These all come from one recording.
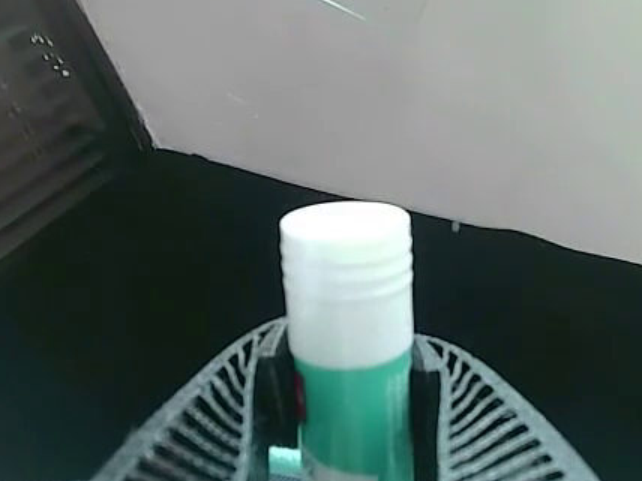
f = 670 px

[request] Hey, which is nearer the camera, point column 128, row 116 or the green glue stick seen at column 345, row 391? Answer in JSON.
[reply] {"result": "green glue stick seen at column 345, row 391"}
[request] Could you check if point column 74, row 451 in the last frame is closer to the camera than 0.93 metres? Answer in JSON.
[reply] {"result": true}
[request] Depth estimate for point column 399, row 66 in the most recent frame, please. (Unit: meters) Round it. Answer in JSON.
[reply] {"result_m": 0.41}
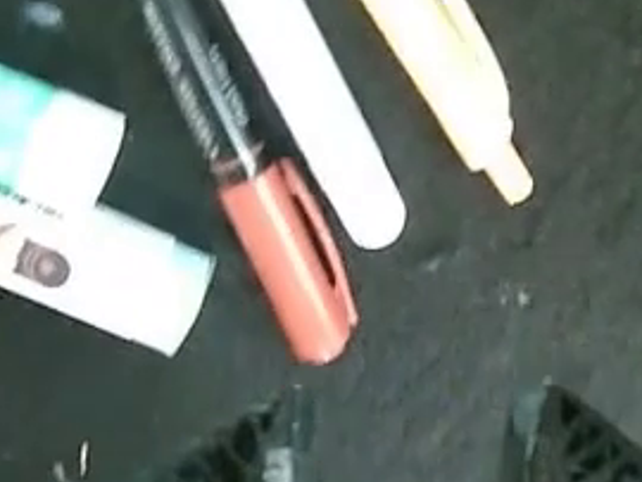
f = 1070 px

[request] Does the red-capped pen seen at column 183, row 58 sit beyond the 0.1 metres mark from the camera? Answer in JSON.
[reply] {"result": true}
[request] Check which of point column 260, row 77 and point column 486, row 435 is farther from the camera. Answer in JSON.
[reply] {"result": "point column 486, row 435"}
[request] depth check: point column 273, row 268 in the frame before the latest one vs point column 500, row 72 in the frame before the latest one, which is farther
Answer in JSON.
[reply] {"result": "point column 273, row 268 in the frame before the latest one"}
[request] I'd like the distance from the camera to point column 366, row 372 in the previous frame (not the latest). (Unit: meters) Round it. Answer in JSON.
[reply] {"result_m": 0.12}
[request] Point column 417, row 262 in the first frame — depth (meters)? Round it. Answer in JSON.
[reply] {"result_m": 0.47}
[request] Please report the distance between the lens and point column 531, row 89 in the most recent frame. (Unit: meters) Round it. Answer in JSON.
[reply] {"result_m": 0.21}
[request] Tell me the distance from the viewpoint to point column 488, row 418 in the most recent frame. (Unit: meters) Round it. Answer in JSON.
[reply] {"result_m": 0.24}
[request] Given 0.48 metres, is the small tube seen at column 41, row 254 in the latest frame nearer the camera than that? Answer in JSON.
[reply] {"result": true}
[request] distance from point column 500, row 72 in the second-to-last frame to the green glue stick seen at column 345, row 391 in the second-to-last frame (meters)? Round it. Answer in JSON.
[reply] {"result_m": 0.29}
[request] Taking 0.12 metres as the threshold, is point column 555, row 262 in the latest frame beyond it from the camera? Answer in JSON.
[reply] {"result": true}
